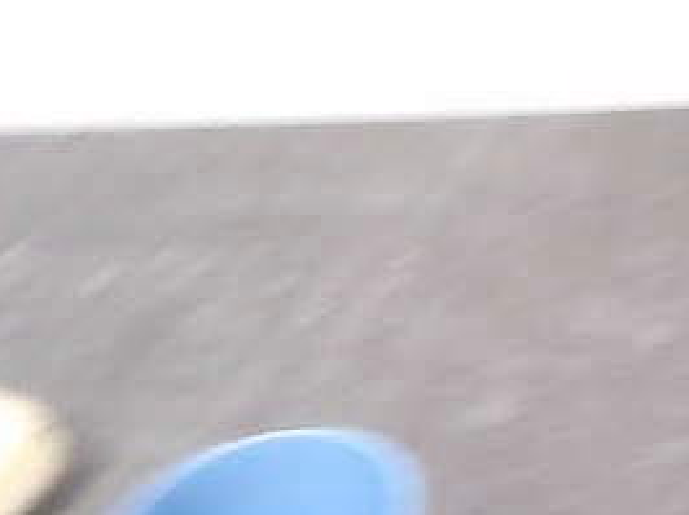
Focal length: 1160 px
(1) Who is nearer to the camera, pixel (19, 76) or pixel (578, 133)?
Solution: Pixel (578, 133).
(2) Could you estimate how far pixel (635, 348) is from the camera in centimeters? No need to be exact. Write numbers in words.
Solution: Fifty-two centimetres.
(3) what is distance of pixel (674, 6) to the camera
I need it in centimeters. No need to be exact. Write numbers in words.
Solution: Seventy-two centimetres.
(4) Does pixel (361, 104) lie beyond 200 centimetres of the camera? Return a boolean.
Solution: False
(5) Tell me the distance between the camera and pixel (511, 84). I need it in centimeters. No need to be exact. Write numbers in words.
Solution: Seventy-eight centimetres.
